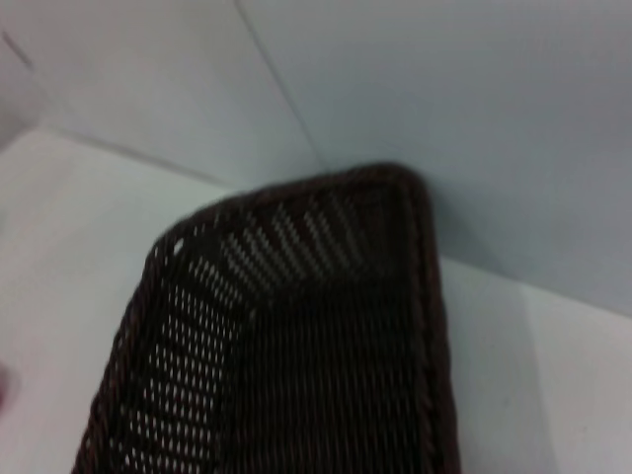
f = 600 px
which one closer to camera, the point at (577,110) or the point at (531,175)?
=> point at (577,110)
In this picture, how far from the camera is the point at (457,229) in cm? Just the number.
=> 39.0
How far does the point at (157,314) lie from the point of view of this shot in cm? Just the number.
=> 39.6
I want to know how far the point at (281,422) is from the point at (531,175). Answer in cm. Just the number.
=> 22.1
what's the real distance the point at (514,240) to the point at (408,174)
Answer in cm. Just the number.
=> 7.6
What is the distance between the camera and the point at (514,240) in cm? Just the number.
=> 36.1
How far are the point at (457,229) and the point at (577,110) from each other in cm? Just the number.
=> 14.9
